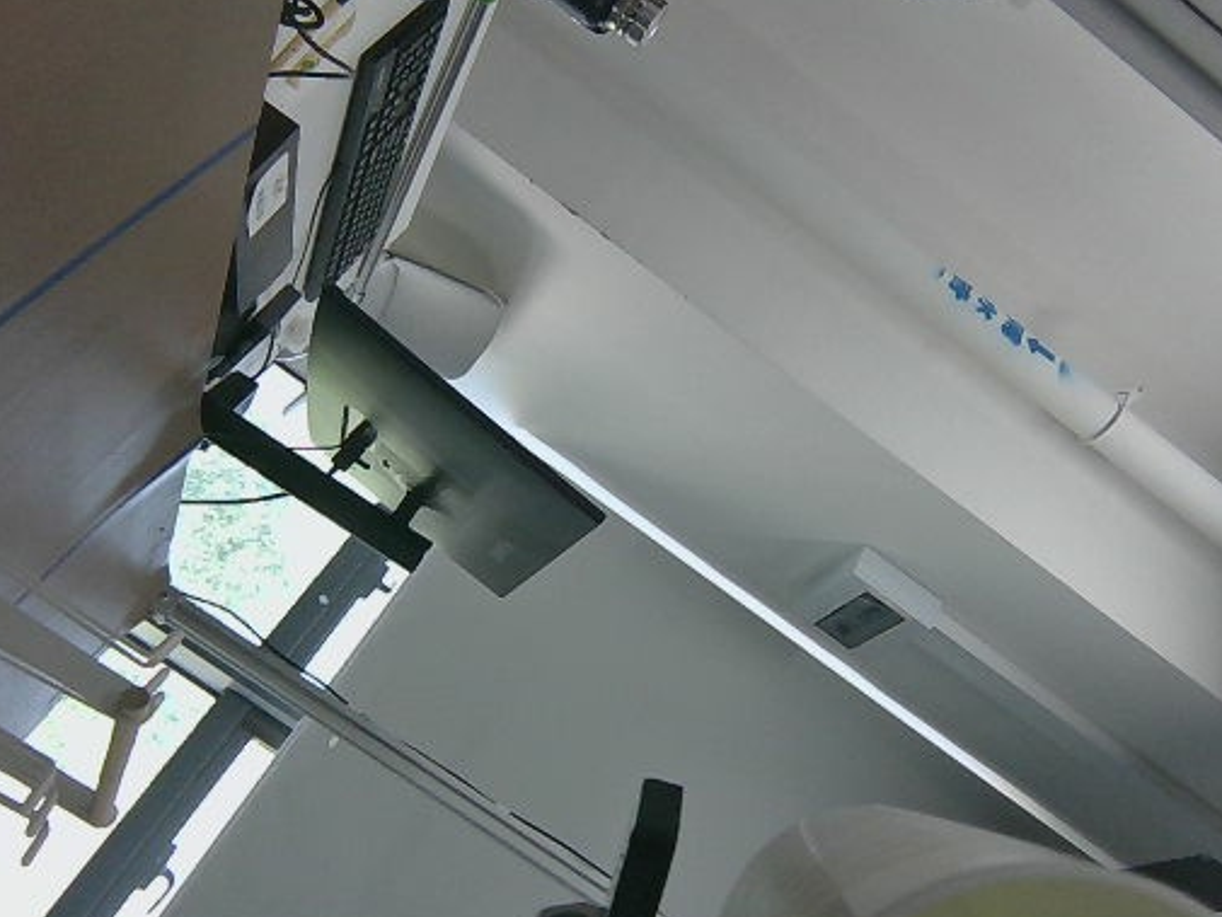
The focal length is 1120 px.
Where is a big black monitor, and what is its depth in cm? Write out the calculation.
Location: (451, 475)
Opposite edges: (309, 354), (553, 558)
Apparent size = sqrt((553 - 309)^2 + (558 - 354)^2) = 318 px
Actual size ≈ 31.1 cm
Distance from the camera = focal length * actual size / apparent size = 1120 * 31.1 / 318 = 109.5 cm
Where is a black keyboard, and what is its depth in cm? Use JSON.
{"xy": [393, 66], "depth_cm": 114.2}
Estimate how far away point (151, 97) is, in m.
0.566
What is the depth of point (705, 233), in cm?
245.5
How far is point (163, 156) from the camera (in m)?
0.618
